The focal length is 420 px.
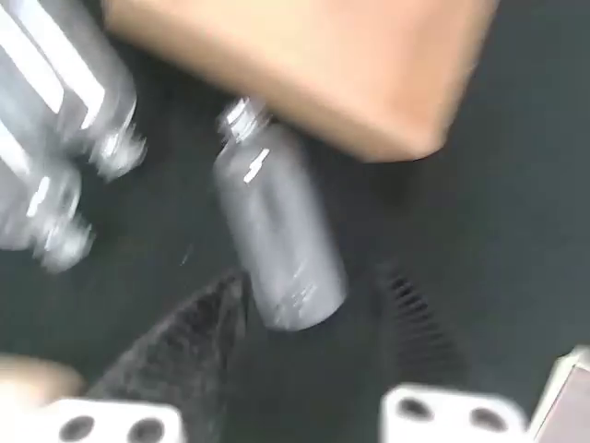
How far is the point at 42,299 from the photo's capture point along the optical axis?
0.195 m

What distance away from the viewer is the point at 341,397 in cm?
25.4

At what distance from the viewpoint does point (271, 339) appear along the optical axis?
23.4 centimetres

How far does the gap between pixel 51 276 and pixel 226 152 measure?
0.326 feet

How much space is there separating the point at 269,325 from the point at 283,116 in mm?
112

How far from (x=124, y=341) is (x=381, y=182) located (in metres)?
0.165

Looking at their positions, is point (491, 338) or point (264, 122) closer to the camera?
point (264, 122)

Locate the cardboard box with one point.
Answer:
[304, 65]

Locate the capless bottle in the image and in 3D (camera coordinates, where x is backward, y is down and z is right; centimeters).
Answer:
(277, 235), at (-21.7, 1.1, -0.6)

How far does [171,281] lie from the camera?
0.213 meters

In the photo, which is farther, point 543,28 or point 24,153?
point 543,28

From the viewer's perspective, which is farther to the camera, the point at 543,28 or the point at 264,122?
the point at 543,28

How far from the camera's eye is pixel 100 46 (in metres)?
0.182

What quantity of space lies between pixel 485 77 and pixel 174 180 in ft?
0.681

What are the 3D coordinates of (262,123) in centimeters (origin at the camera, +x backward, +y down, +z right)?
(-21.0, -4.6, -1.4)

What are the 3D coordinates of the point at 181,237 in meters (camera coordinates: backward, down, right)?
(-0.211, 0.011, -0.055)

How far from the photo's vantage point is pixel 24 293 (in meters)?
0.191

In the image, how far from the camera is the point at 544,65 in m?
0.288

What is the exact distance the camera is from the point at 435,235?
0.271 metres
